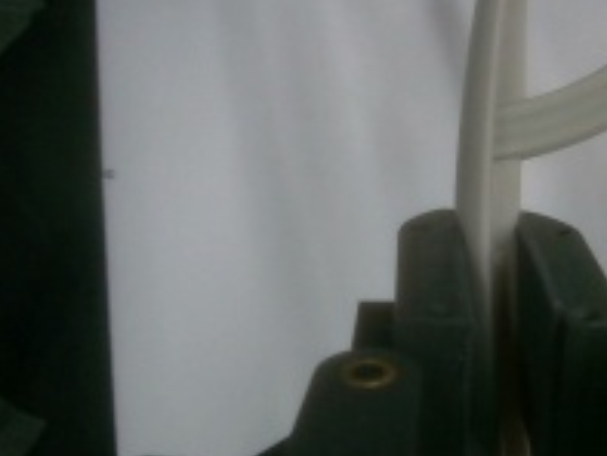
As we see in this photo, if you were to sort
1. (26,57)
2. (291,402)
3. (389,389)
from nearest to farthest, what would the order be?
(389,389) < (291,402) < (26,57)

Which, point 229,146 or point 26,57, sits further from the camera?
point 26,57

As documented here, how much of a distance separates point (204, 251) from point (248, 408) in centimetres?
4.8

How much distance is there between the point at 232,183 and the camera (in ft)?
0.699

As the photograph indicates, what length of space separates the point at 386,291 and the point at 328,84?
0.073m

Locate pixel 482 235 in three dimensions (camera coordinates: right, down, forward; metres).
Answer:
(0.024, 0.001, 0.087)

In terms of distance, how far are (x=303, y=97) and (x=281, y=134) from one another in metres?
0.015

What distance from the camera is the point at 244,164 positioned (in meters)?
0.215

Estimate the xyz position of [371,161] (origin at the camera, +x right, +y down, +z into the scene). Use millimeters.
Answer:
(22, -21, 214)

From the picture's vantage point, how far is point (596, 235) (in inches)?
7.92

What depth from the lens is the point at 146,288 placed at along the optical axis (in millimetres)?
203

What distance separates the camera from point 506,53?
0.093 meters

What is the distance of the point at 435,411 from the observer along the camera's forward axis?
7.1cm

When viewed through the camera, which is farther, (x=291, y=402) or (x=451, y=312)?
(x=291, y=402)

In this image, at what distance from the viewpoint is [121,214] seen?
0.691ft

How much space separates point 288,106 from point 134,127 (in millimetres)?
48

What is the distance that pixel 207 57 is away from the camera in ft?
0.751

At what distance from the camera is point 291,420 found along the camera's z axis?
188 mm

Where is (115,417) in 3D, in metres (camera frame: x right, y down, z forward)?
(-0.049, 0.051, 0.191)

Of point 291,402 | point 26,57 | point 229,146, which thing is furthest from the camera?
point 26,57

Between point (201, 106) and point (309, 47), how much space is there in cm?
4.1

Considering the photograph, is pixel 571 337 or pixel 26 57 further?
pixel 26 57

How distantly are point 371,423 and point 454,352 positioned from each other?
16mm
